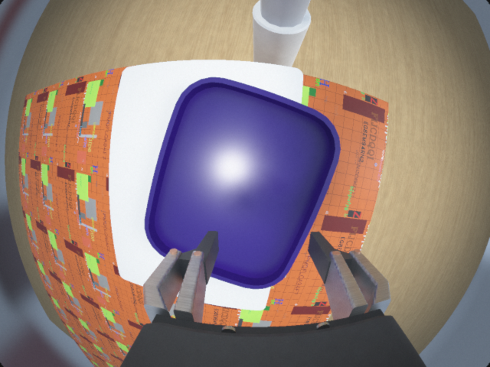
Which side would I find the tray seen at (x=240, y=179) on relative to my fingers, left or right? left
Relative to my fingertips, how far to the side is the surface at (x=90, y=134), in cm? 30.6 cm to the left
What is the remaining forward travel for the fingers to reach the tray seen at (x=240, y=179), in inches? 4.8 in
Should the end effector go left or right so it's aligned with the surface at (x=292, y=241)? right
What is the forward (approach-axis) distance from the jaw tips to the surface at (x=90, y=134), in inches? 5.2 in
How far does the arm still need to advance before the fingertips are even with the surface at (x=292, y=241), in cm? 11.8 cm
